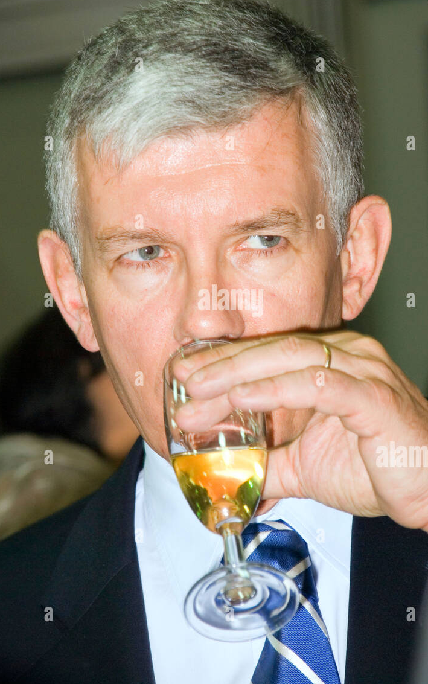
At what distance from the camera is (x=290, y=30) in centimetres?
155

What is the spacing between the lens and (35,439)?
3194 millimetres

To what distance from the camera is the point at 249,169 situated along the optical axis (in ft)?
4.49

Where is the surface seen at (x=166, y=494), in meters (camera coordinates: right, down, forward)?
(-0.09, 0.28, 1.54)

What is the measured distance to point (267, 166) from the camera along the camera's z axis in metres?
1.39

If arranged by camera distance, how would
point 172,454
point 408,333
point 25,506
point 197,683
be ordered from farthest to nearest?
point 408,333 → point 25,506 → point 197,683 → point 172,454

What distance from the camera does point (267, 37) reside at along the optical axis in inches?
58.9

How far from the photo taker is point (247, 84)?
1409 mm

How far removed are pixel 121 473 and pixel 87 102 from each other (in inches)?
28.1

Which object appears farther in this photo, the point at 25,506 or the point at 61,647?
the point at 25,506

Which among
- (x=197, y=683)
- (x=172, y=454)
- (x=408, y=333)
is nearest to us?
(x=172, y=454)

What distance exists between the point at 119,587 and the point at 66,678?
17 cm

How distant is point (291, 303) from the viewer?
4.67 feet

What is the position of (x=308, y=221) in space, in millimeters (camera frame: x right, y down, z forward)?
(166, -210, 1450)

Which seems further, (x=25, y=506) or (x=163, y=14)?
(x=25, y=506)

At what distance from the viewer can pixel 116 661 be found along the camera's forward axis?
1423mm

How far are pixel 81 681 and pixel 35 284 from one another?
307 centimetres

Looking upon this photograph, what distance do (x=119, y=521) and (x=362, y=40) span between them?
2.92m

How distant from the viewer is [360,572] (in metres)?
1.41

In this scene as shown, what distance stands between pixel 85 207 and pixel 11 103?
2984mm

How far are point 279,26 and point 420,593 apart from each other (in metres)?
1.04

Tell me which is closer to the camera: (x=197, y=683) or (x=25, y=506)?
(x=197, y=683)

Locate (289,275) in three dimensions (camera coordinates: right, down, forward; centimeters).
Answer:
(13, -11, 142)
